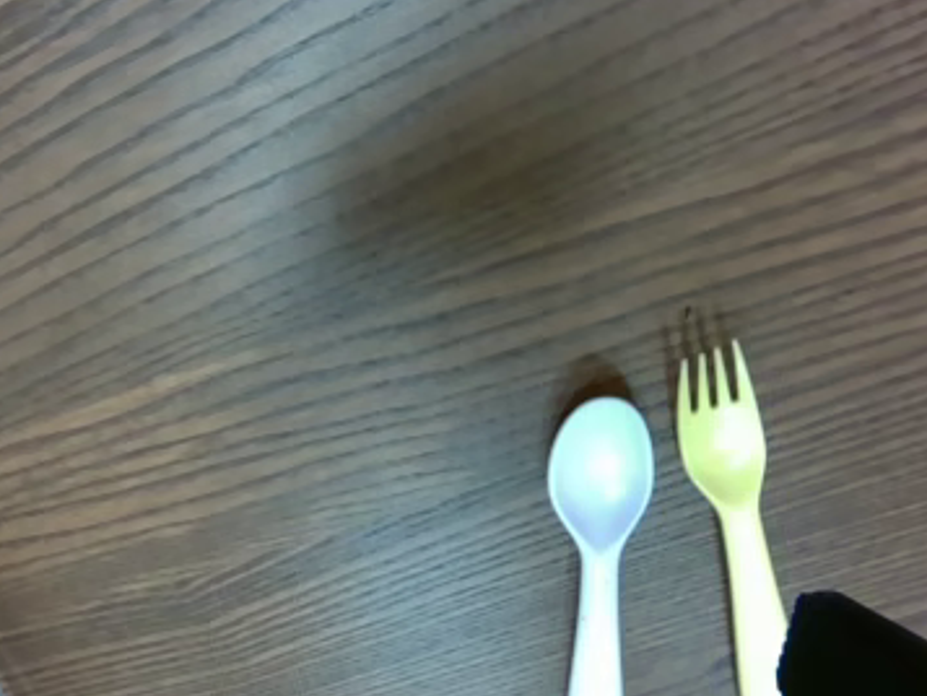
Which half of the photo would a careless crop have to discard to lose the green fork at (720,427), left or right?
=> Right
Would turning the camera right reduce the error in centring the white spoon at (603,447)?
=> Yes
